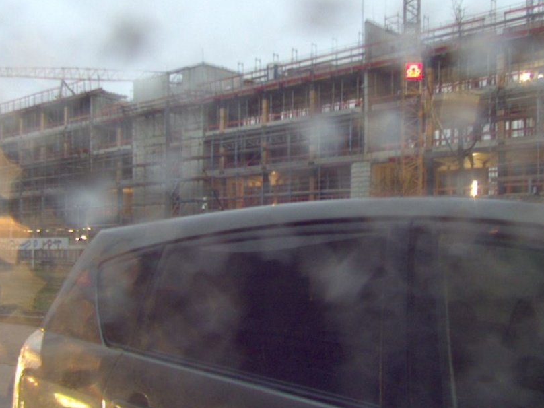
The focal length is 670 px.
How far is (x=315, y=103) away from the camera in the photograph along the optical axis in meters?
57.6

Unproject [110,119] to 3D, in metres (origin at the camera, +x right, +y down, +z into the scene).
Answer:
(-18.28, -9.28, 76.02)

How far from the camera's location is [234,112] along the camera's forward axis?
6921 cm

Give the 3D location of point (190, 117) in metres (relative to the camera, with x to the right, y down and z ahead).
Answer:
(-8.22, -8.43, 67.42)

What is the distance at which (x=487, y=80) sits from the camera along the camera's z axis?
10.2 metres

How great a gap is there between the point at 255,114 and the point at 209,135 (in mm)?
6657

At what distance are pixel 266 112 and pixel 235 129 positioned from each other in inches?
361

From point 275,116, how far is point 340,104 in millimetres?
6976

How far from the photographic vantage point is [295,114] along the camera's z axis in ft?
193

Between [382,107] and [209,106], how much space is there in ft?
64.2

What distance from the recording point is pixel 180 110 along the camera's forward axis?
221 feet

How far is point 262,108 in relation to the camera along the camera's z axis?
61.1m

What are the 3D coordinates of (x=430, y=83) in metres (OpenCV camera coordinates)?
(2.52, -1.86, 10.85)

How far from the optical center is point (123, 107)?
242ft

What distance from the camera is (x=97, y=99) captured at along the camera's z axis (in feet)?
259

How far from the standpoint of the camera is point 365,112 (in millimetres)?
53852

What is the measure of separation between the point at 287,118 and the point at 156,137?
48.5 feet
